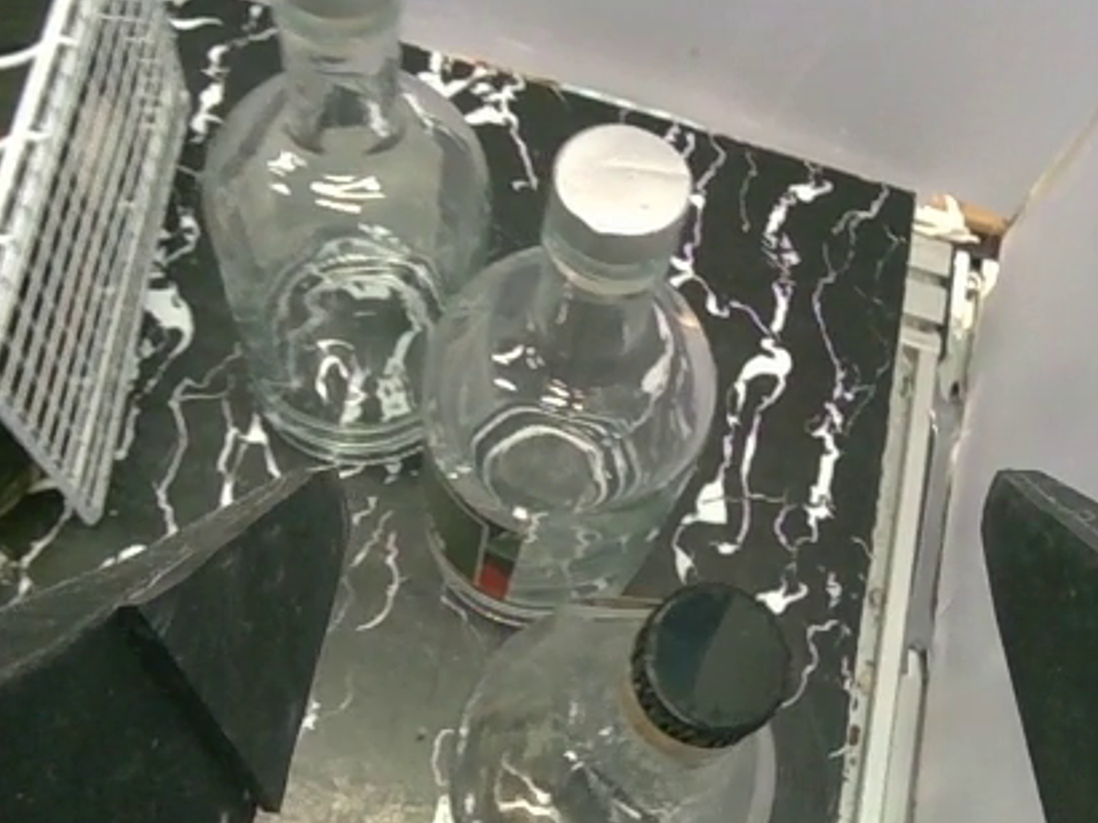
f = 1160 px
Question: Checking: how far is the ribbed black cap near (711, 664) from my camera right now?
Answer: 20.7 cm.

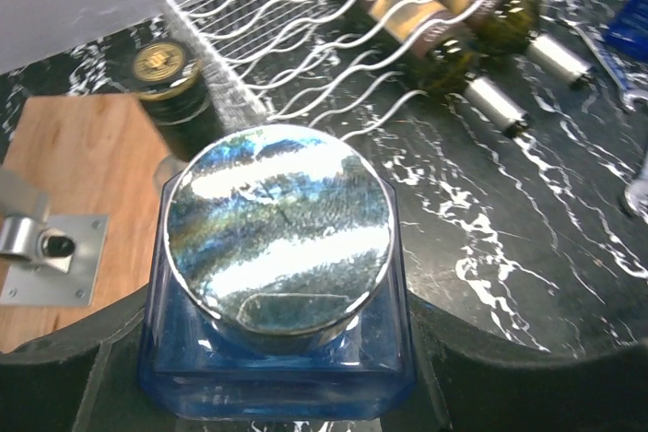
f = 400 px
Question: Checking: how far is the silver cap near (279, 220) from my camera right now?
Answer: 7.7 cm.

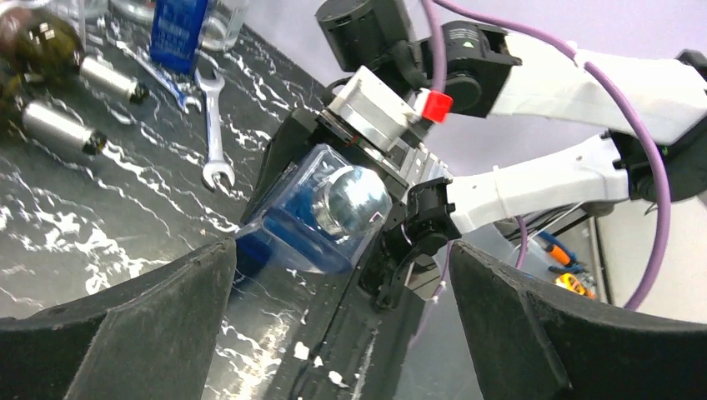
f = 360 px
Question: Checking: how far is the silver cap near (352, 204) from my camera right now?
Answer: 17.7 cm.

